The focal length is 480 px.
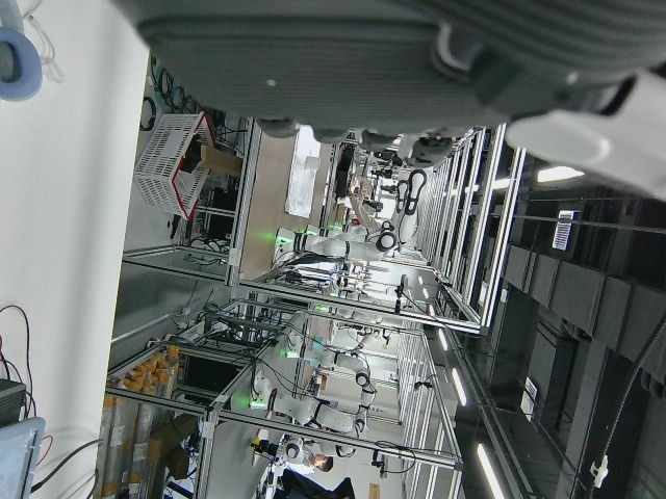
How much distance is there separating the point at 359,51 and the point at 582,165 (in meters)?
0.056

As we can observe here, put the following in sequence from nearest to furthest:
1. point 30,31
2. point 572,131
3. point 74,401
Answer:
1. point 572,131
2. point 30,31
3. point 74,401

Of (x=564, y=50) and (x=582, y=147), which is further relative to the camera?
(x=582, y=147)

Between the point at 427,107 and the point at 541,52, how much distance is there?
0.031 m

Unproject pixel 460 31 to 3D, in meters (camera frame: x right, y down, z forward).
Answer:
(0.021, -0.036, 0.080)

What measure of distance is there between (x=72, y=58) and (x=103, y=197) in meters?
0.270

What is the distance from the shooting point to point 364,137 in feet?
0.748

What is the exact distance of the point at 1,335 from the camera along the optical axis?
875mm

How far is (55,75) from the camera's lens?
0.873 metres

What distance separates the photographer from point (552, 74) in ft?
0.259

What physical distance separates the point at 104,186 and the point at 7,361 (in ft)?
1.244

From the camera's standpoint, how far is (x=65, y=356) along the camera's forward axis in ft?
3.245

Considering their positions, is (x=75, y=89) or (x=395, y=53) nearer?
(x=395, y=53)

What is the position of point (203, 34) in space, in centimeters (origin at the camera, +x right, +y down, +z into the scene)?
(-2.5, -4.0, 9.0)

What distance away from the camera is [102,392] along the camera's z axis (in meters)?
1.092

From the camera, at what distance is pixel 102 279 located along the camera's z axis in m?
1.037

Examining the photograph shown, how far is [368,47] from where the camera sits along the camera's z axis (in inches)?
3.44

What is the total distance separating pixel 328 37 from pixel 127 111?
1.066m

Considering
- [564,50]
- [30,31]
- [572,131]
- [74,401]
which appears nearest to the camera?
[564,50]

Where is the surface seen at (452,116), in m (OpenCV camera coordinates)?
(0.026, -0.029, 0.106)

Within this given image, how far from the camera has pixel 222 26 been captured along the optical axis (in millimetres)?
89

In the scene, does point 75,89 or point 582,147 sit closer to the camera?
point 582,147

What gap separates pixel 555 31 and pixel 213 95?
7.2 centimetres
